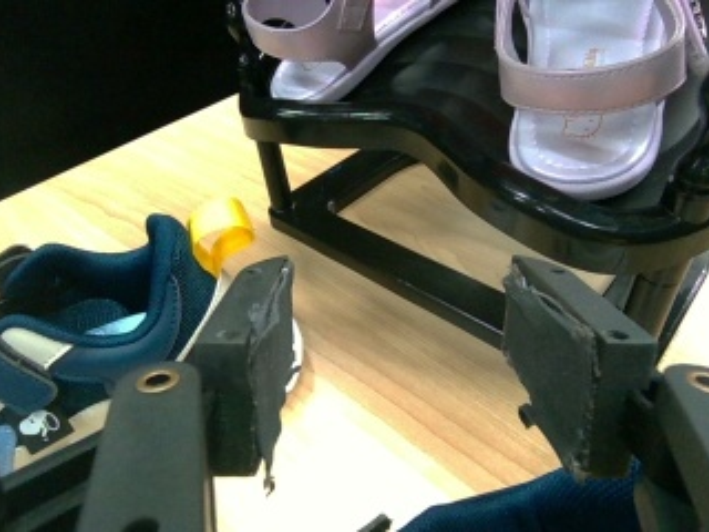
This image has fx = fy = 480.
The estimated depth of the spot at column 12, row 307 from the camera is 21.8 cm.
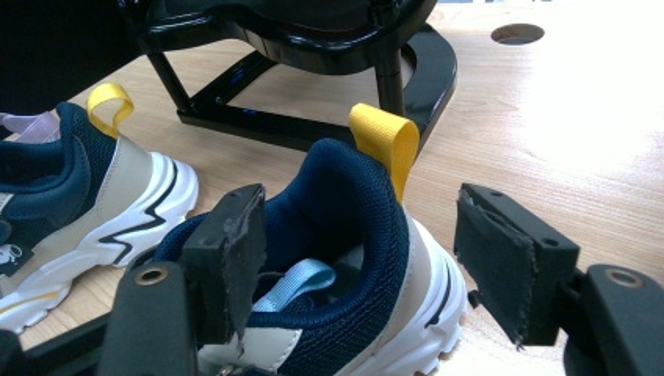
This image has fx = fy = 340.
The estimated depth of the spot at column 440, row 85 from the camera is 29.9 cm.
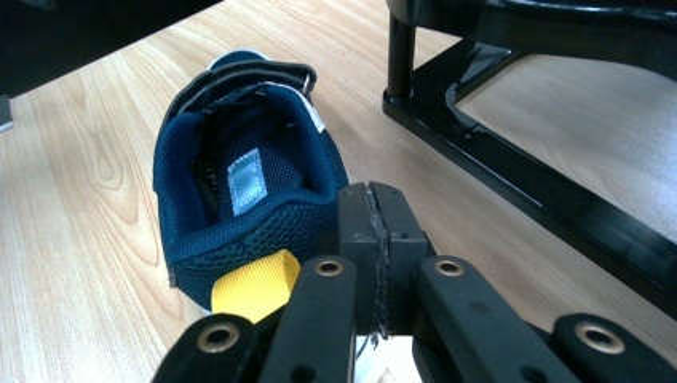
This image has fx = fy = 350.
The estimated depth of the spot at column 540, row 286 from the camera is 17.3 cm.
